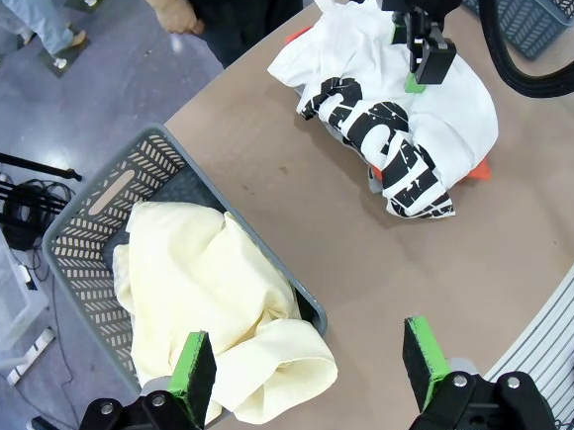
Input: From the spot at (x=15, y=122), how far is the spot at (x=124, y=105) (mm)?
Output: 854 mm
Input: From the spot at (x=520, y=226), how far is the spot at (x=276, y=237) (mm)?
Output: 351 mm
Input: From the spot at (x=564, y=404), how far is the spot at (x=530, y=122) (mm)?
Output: 568 mm
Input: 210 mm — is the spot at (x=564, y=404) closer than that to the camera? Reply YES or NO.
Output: NO
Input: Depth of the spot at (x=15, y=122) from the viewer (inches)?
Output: 65.2 in
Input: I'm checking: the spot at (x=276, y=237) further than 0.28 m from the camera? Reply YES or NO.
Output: YES
